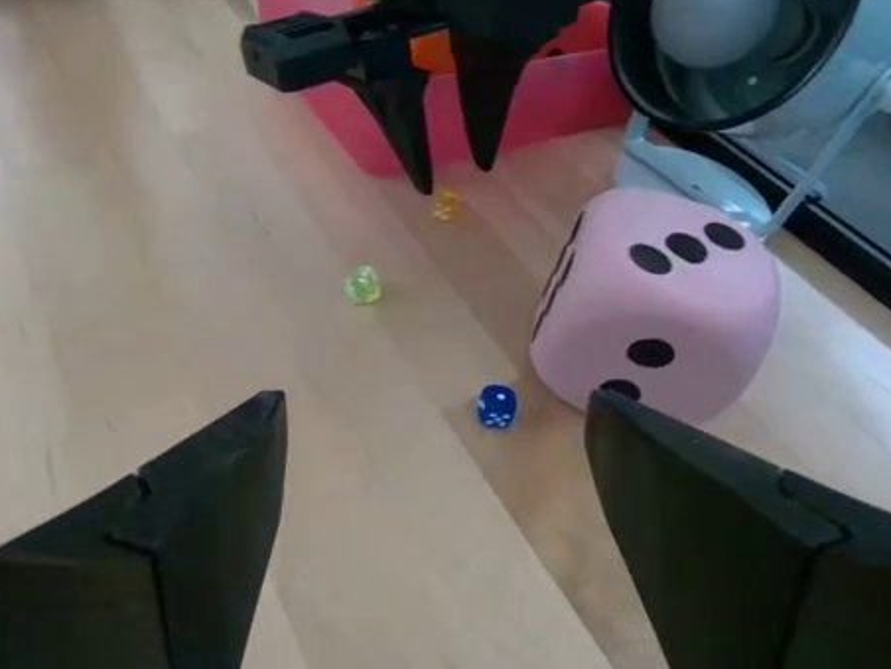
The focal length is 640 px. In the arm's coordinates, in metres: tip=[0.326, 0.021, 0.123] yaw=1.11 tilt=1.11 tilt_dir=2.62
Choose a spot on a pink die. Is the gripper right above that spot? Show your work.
Pink die: at (657, 310)
Where the gripper would land: (368, 651)
Gap right in the picture ≈ 0.099 m
Gap up in the picture ≈ 0.102 m
Picture right, in the arm's axes = (cos(yaw), sin(yaw)) = (cos(1.11), sin(1.11)) = (0.445, 0.896)
Picture up, in the arm's axes = (-sin(yaw), cos(yaw)) = (-0.896, 0.445)
Move = gap right * picture right + gap up * picture up = 0.099 * (0.445, 0.896) + 0.102 * (-0.896, 0.445) = (-0.047, 0.134) m
New position = tip + move = (0.326, 0.021) + (-0.047, 0.134) = (0.279, 0.155) m
Length of the move = sqrt((-0.047)^2 + 0.134^2) = 0.142 m
Lined up (within 0.02 m)? 0.142 >= 0.02, so no
